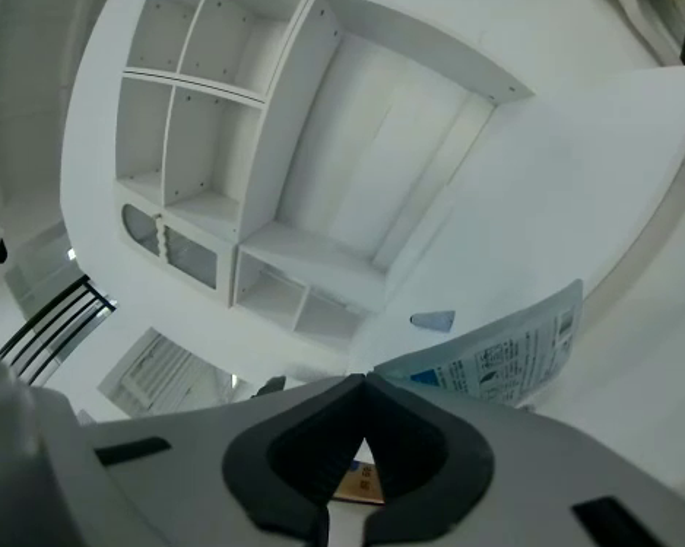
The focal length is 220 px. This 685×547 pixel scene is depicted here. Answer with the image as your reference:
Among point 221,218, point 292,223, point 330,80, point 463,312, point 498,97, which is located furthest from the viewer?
point 292,223

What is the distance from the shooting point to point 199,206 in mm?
717

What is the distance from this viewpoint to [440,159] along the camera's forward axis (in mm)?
591

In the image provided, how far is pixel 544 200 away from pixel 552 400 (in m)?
0.26

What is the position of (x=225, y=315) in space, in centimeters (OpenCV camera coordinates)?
(-73.8, 26.9, 131.9)

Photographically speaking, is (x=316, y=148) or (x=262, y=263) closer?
(x=316, y=148)

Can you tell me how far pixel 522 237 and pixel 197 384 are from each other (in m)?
5.22

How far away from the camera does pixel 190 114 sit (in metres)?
0.53

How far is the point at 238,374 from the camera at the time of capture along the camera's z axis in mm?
1760

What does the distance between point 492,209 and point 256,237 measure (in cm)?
67.6

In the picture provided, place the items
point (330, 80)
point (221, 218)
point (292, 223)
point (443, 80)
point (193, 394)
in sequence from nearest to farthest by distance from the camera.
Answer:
point (443, 80)
point (330, 80)
point (221, 218)
point (292, 223)
point (193, 394)

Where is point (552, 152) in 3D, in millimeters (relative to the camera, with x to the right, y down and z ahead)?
(300, -175, 210)

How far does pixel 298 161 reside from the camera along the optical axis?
2.342ft

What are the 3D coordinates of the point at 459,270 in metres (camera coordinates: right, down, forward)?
(0.209, -0.004, 0.363)

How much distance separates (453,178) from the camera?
0.59 metres

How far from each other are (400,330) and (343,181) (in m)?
0.52

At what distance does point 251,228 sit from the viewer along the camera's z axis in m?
0.70

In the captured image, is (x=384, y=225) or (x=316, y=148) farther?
(x=384, y=225)

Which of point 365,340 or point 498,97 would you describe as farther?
point 365,340

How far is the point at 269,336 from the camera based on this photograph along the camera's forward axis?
1.32 metres

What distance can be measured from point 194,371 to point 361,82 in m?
4.60

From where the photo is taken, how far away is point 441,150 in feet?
1.89

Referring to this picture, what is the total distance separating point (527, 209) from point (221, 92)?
0.69 meters
